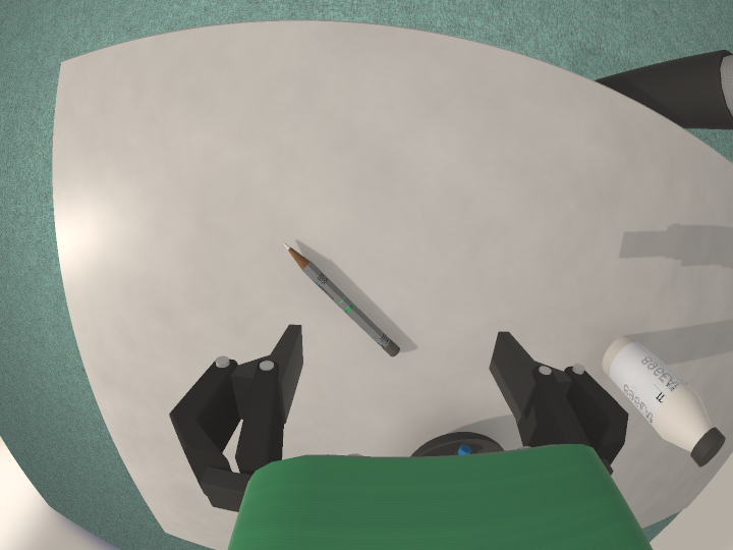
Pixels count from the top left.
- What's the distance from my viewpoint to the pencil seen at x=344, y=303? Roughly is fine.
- 24 cm
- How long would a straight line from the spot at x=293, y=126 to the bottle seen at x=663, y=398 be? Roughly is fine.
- 35 cm
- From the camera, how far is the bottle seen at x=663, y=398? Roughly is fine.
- 18 cm
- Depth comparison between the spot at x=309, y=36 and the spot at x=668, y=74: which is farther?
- the spot at x=668, y=74
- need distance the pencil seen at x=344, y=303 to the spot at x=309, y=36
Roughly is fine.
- 20 cm
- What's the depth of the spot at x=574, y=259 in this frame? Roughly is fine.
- 24 cm
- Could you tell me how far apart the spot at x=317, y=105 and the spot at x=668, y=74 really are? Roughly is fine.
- 40 cm
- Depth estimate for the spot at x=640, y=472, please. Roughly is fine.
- 35 cm
